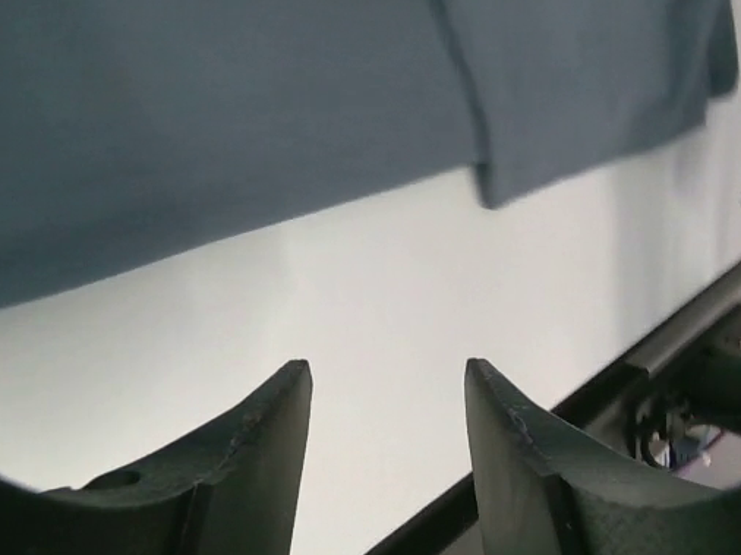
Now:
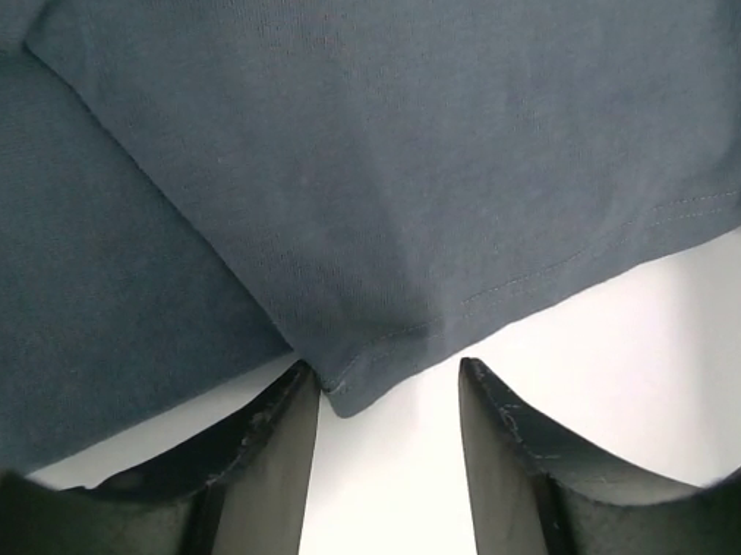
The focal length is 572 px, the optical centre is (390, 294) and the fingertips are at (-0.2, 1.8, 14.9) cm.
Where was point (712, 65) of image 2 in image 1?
[663, 45]
